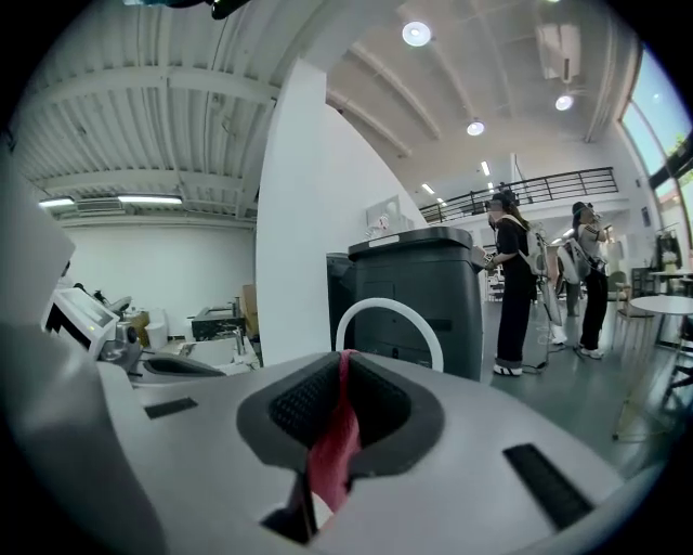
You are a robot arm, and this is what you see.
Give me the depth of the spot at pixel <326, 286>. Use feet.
2.1

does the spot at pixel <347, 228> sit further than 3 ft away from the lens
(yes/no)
yes

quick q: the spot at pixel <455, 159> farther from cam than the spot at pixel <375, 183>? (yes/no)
yes

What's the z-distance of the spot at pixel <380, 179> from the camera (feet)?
8.4

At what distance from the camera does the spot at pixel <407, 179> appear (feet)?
17.0

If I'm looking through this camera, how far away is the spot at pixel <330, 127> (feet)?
6.4

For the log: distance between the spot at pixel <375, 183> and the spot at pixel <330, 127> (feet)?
3.7

